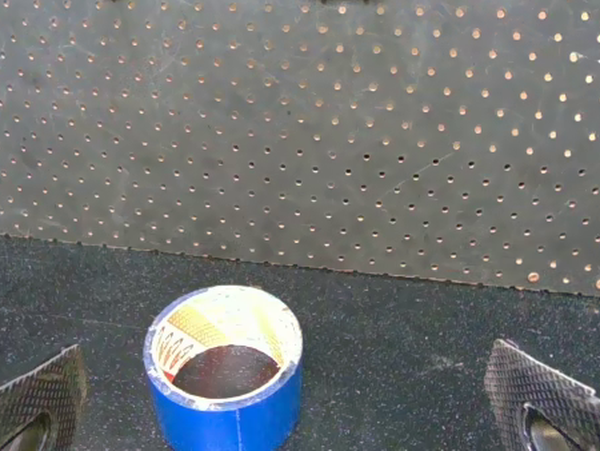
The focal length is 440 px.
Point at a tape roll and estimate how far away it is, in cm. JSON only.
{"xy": [223, 343], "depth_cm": 29.0}
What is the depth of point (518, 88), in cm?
29.3
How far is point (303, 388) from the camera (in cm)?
27.0
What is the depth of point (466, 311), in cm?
33.0
